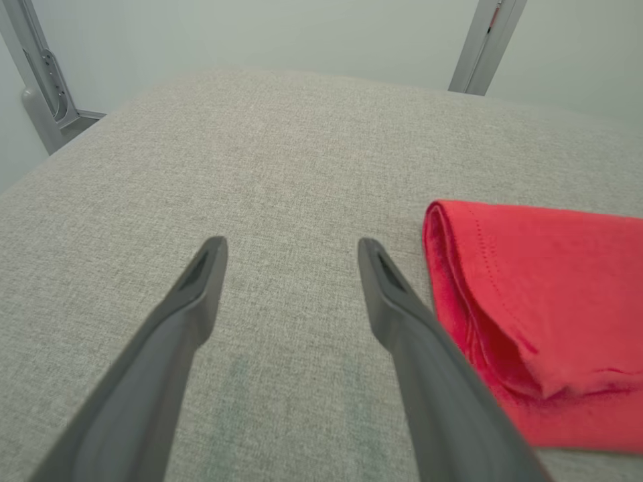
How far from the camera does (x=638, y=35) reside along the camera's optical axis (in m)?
0.556

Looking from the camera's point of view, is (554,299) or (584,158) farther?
(584,158)

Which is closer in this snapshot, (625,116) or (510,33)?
(510,33)

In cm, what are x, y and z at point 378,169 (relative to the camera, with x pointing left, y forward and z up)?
(-4.0, 24.0, 5.2)

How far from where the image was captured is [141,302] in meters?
0.154

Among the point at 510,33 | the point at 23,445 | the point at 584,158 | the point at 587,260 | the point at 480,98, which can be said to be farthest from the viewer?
the point at 510,33

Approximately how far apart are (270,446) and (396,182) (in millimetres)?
175

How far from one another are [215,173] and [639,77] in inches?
30.74

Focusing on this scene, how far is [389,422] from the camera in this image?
0.135 meters

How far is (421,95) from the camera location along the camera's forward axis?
35.7 cm

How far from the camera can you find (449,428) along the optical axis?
0.058m

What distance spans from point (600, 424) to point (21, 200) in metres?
0.337

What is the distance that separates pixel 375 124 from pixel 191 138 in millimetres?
158

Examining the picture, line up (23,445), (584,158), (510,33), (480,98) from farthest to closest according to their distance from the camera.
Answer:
(510,33) → (480,98) → (584,158) → (23,445)

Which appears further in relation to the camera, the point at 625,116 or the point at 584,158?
the point at 625,116

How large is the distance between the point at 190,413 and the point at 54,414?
0.056m

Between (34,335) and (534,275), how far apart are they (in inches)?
9.15

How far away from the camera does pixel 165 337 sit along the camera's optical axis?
0.069m

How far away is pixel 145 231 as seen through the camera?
0.602ft

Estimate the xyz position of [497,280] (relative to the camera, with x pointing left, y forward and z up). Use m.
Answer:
(-0.077, 0.153, -0.017)

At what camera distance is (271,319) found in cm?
15.6

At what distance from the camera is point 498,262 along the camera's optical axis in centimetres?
15.9

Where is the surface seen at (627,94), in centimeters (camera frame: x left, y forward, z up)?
(-55.8, 62.3, 26.8)
